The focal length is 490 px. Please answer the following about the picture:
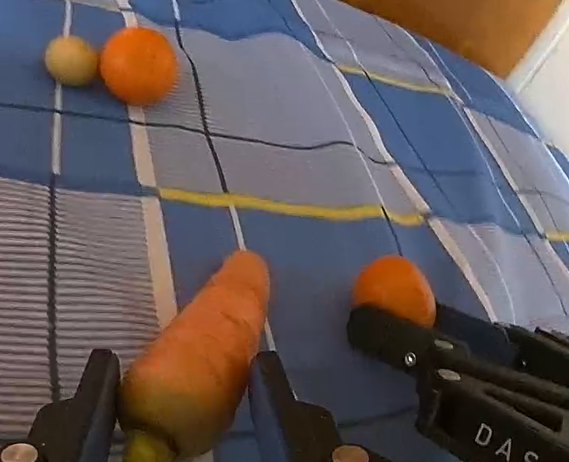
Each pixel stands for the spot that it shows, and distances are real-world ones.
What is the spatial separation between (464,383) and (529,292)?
0.219 meters

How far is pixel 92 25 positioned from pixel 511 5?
0.612m

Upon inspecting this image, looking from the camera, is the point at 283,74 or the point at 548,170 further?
the point at 548,170

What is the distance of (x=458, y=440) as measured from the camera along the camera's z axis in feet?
0.372

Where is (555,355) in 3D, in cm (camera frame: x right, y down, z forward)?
(11.5, 4.9, 17.5)

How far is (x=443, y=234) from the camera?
0.947 ft

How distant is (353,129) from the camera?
310 mm

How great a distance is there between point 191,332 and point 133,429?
0.028 m

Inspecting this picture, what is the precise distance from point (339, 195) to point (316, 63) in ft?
0.457

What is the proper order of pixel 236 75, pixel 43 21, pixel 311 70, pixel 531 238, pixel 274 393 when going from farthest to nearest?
pixel 531 238, pixel 311 70, pixel 236 75, pixel 43 21, pixel 274 393

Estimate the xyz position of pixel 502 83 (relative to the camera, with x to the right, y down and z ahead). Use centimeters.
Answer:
(32.5, -20.8, 63.1)

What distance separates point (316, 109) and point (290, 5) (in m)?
0.161

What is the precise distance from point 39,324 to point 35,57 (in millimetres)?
151

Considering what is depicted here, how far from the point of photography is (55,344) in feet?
0.449

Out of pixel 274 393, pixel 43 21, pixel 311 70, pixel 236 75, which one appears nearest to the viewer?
pixel 274 393

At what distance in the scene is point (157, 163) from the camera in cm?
21.2

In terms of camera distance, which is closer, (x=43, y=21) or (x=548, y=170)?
(x=43, y=21)

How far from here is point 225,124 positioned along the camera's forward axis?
25.3cm

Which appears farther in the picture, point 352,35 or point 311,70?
point 352,35

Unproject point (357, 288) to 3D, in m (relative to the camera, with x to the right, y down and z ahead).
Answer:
(0.031, 0.024, 0.202)

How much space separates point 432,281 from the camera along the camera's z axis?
9.91 inches

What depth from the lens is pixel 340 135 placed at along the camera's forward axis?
29.3 centimetres

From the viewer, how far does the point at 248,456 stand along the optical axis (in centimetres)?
14.5
